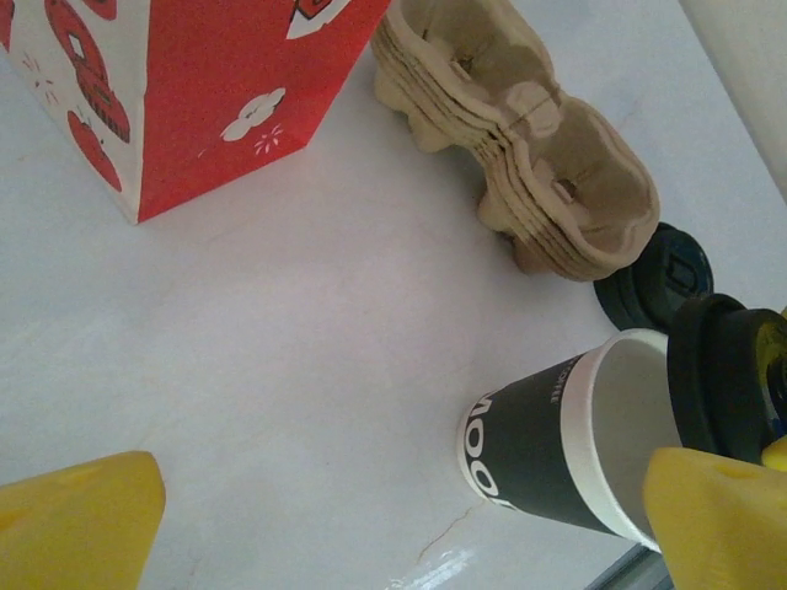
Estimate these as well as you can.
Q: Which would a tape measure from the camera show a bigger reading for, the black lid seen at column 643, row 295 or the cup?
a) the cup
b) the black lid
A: b) the black lid
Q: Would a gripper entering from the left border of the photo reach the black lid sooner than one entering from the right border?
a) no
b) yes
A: a) no
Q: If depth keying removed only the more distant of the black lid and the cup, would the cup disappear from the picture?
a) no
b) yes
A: a) no
